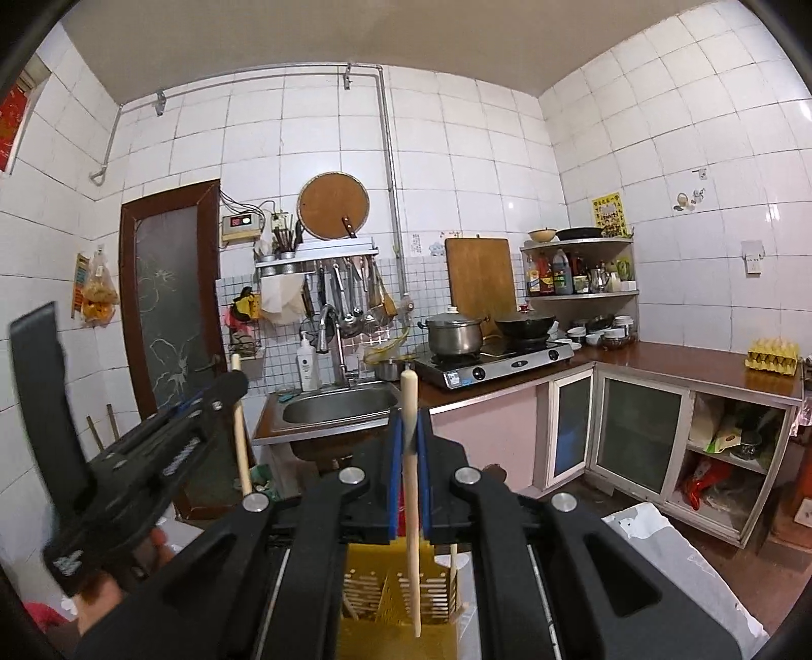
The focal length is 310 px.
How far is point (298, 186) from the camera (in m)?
1.405
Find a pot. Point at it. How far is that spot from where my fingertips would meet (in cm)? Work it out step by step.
Where the fingertips would meet: pixel (410, 419), depth ≈ 12.9 cm
Pot: pixel (453, 334), depth ≈ 129.0 cm
Forward = object depth - fingertip depth = 129.0 - 12.9 = 116.1 cm
Right of the fingertips ≈ 19.2 cm
Down from the fingertips ≈ -3.1 cm
Distance = √(forward² + right² + down²) = √(116.1² + 19.2² + (-3.1)²) = 117.7 cm
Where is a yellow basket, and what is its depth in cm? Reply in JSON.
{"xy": [375, 589], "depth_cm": 25.8}
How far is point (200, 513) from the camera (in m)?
1.326
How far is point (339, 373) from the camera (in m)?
1.495
